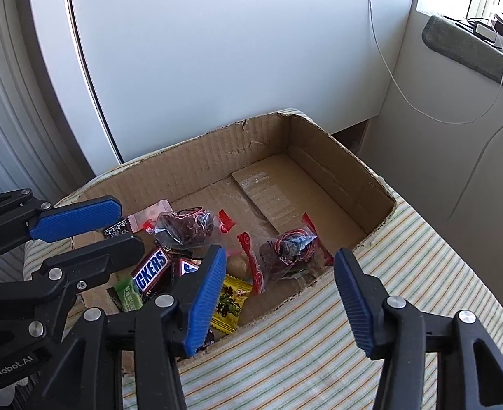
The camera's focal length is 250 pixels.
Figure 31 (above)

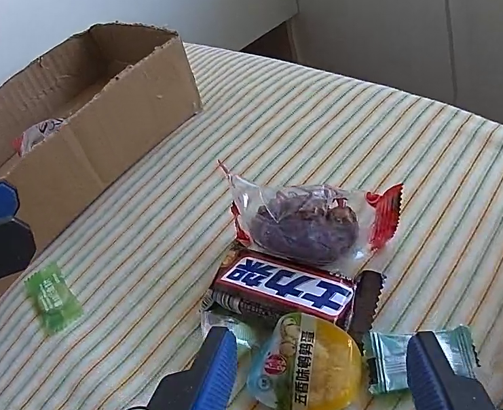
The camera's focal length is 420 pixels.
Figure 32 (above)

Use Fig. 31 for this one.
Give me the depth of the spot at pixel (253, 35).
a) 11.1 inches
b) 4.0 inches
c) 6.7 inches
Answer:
a
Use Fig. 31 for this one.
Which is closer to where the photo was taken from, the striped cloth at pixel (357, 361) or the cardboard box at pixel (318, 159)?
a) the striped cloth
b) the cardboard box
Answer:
a
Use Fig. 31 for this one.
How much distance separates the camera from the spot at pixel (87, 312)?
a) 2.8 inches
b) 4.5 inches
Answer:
a
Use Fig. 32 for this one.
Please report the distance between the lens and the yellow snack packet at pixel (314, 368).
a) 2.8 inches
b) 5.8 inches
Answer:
b
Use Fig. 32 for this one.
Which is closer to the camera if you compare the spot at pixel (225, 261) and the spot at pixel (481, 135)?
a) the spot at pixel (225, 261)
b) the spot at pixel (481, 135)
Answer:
a
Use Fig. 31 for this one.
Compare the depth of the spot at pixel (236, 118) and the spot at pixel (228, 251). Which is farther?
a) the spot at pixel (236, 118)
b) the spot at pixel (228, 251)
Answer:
a
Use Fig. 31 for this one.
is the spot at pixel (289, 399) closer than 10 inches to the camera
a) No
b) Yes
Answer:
b
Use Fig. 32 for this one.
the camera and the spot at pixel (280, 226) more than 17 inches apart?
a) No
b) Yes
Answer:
a
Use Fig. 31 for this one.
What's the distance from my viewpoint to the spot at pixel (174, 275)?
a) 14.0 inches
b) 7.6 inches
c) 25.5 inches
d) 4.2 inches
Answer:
b
